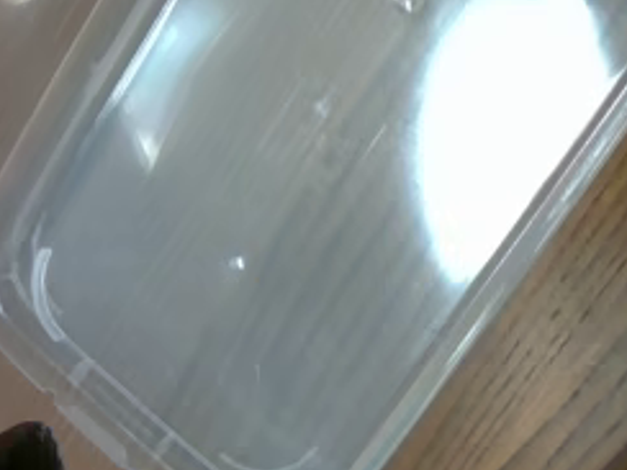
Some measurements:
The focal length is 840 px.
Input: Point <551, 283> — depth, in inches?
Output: around 11.5 in
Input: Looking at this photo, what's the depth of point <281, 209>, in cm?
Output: around 32.5 cm
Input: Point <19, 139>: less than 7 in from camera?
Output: nope
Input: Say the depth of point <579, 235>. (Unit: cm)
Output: around 28.6 cm
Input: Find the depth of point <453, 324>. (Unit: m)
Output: around 0.306 m
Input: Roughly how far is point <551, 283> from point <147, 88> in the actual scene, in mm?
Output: around 175 mm
